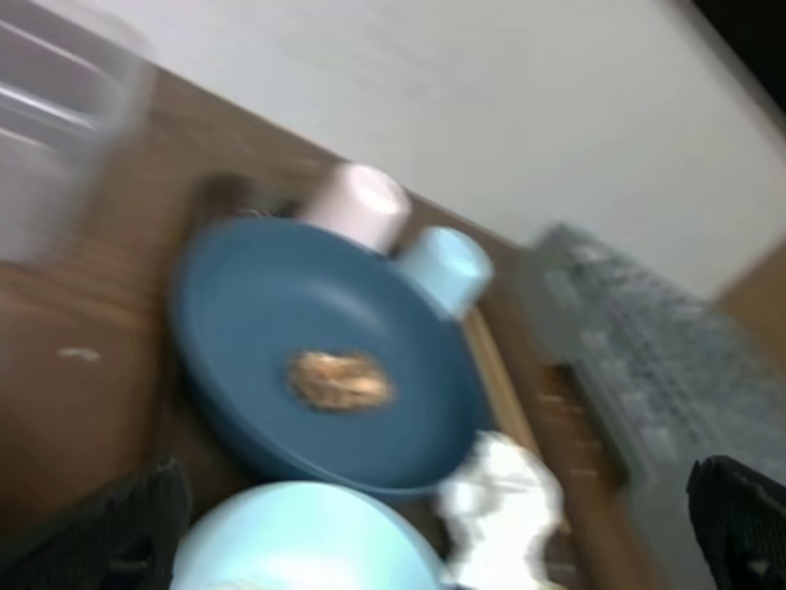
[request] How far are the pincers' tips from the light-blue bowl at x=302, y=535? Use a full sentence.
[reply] The separation between the fingertips and the light-blue bowl measures 16.8 cm.
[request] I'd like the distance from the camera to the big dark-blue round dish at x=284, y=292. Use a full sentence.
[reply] Looking through the camera, the big dark-blue round dish is about 36.0 cm away.
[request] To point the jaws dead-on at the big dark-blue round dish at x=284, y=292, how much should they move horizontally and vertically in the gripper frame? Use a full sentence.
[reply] The sideways and vertical offset from the gripper's axis to the big dark-blue round dish at x=284, y=292 is 10.8 cm left and 8.4 cm down.
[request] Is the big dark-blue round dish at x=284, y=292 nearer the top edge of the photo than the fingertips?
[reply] Yes.
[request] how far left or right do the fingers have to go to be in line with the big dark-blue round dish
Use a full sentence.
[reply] The left-right offset of the big dark-blue round dish with respect to the end effector is 10.8 cm left.
